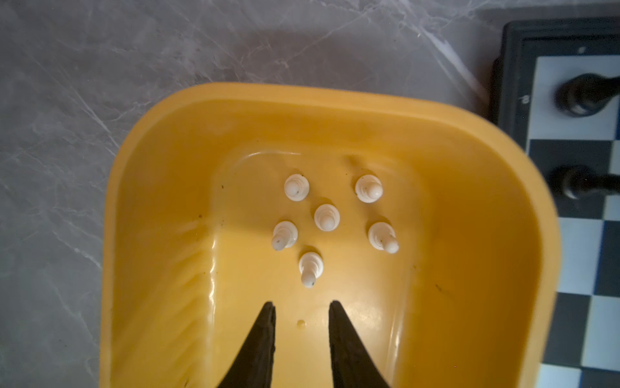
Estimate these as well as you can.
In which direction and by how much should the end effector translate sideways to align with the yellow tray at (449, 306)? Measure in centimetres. 7.3 to the right
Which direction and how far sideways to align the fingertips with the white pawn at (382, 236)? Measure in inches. 1.8 to the right
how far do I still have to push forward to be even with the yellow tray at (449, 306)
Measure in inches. 0.4
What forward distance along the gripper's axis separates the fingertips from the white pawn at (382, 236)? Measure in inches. 1.4
